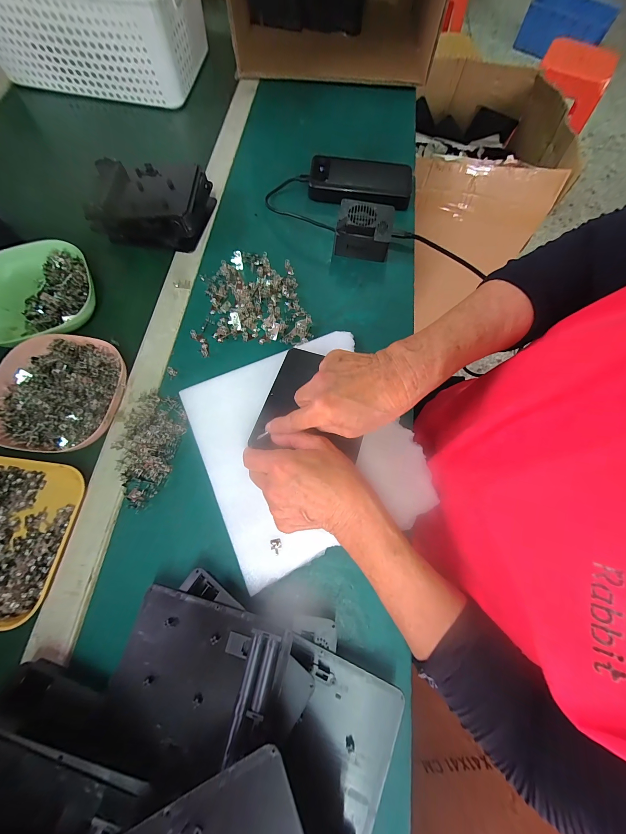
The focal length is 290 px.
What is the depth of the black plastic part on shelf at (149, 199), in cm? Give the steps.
Edge pixels: (85, 205), (216, 204)
True size ≈ 18.5 cm
Size in the image = sqrt((216 - 85)^2 + (205 - 204)^2) = 131 px
Distance from the camera = focal length * true size / size in the image = 290 * 18.5 / 131 = 41.0 cm
